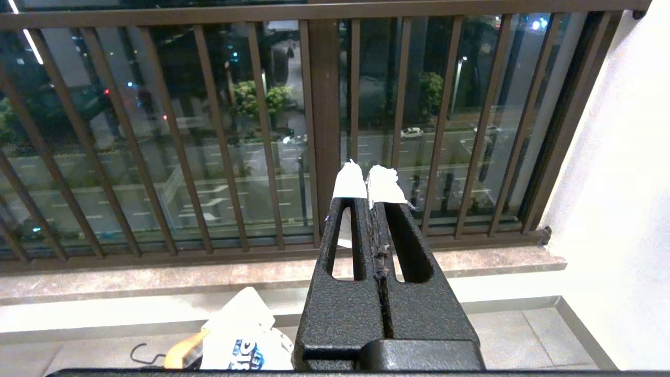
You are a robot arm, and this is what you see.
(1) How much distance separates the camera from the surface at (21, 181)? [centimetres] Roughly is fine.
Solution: About 102 cm.
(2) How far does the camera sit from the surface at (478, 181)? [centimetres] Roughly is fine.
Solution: About 115 cm.
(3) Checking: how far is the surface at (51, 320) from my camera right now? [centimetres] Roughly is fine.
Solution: About 123 cm.
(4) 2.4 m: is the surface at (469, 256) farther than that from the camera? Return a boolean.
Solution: False
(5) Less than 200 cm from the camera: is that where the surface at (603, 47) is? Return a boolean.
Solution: True
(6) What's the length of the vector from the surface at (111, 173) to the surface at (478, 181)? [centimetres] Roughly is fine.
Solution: About 118 cm.
